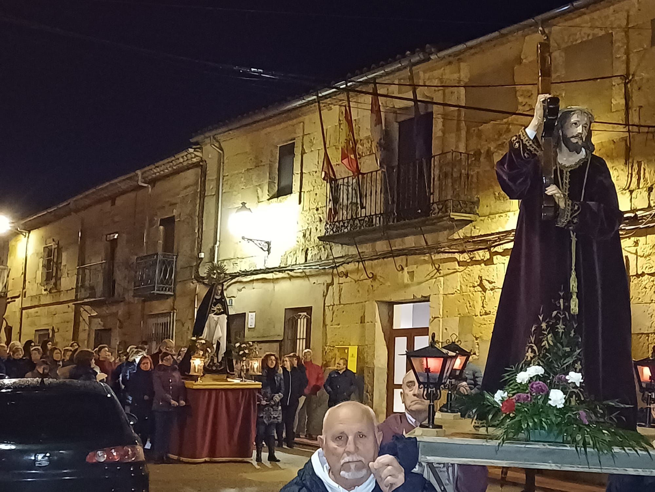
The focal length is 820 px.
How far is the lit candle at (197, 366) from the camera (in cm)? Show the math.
Edge pixels: (197, 357), (197, 375)
Physical size ~ 27.7 cm
Size in pixels = 375 - 357 = 18 px
Depth = focal length * physical size / size in pixels = 820 * 27.7 / 18 = 1261.9 cm
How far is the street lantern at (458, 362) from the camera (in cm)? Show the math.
Edge pixels: (456, 342), (456, 380)
Physical size ~ 30.8 cm
Size in pixels = 380 - 342 = 38 px
Depth = focal length * physical size / size in pixels = 820 * 30.8 / 38 = 664.6 cm
